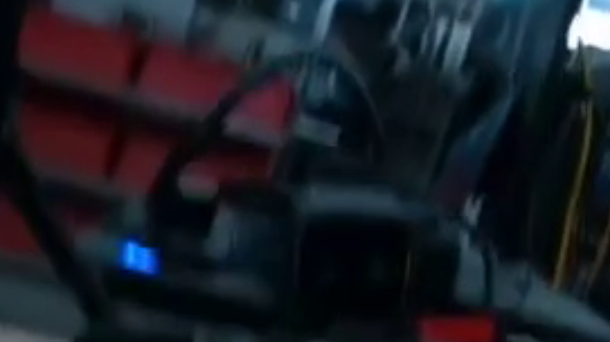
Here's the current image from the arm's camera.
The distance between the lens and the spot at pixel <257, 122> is 8.3 ft.
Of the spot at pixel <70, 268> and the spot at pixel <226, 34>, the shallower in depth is the spot at pixel <70, 268>.
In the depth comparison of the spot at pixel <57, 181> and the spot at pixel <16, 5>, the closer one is the spot at pixel <16, 5>.
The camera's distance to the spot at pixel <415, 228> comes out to 0.9 ft.
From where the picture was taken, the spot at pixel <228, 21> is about 12.8 ft away.
